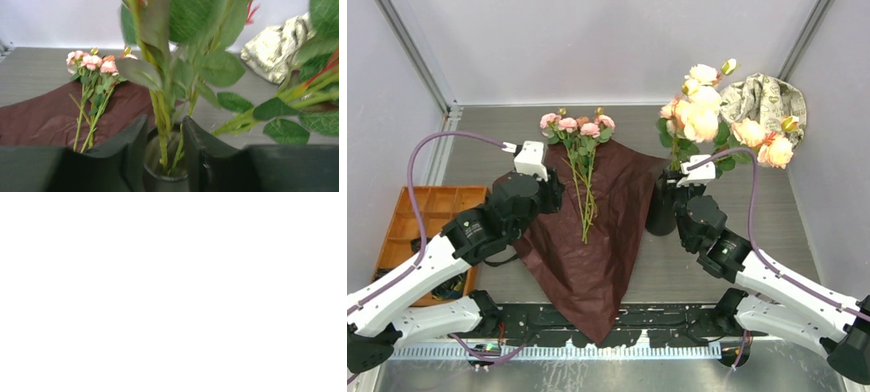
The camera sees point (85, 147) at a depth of 15.9 inches.
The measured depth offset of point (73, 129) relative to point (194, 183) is 13.6 inches.
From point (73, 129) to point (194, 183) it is 17.1 inches.
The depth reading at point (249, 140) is 16.1 inches.
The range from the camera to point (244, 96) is 19.4 inches.
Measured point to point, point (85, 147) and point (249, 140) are 15.3 inches apart.
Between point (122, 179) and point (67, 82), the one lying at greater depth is point (67, 82).
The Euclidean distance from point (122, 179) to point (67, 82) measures 22.9 inches.
